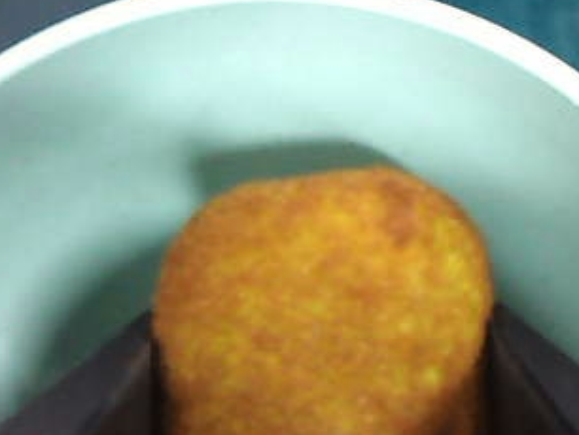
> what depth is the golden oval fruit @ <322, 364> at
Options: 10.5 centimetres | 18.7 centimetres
10.5 centimetres
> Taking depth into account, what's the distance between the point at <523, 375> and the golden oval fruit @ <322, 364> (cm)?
2.4 centimetres.
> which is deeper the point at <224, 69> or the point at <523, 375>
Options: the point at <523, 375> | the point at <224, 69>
the point at <224, 69>
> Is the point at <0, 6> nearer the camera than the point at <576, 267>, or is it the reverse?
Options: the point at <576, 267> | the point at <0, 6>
the point at <576, 267>
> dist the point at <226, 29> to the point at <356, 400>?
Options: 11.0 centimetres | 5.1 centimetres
5.1 centimetres
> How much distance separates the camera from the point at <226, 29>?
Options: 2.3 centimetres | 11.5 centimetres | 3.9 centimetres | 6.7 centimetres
11.5 centimetres
